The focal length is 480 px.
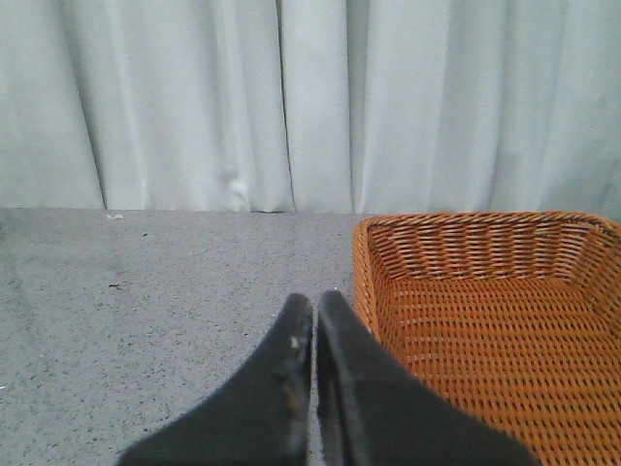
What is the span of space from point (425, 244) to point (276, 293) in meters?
0.156

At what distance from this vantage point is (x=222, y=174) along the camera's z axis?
2.155 feet

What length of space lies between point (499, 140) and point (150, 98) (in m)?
0.451

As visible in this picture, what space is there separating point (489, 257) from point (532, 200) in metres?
0.199

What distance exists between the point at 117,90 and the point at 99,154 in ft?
0.331

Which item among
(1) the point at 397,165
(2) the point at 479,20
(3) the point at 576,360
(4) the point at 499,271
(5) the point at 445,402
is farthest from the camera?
(1) the point at 397,165

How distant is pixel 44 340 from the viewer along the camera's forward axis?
41.6 cm

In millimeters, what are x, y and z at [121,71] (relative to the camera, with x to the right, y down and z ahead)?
(-240, -180, 611)

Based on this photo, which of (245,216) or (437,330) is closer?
(437,330)

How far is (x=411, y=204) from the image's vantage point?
644mm

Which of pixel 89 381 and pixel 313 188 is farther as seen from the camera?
pixel 313 188

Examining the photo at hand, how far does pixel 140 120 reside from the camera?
0.638 m

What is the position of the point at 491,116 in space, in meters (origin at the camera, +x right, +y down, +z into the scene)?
(0.220, -0.119, 0.586)

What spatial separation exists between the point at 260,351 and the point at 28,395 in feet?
1.164

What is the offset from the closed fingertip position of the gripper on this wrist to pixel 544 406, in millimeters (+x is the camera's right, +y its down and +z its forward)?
(153, 93, 200)

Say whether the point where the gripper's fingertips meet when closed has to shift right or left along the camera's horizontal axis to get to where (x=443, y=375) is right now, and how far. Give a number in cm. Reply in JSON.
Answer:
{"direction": "right", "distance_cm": 9.5}

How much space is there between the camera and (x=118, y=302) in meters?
0.469

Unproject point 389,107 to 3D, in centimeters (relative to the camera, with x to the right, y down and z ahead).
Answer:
(9.6, -13.1, 58.9)

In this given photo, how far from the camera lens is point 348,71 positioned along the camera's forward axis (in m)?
0.586

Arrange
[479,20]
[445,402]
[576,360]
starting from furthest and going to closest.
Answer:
[479,20], [576,360], [445,402]

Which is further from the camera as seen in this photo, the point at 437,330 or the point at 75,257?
the point at 75,257

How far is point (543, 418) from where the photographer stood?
306mm

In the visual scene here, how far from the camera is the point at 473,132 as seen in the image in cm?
59.5

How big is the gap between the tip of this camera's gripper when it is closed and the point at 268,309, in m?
0.341

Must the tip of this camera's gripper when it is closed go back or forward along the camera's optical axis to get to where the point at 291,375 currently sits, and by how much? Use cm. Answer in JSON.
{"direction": "back", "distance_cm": 4.2}

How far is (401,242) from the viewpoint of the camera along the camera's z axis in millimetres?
471

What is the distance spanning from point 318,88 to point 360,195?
156 mm
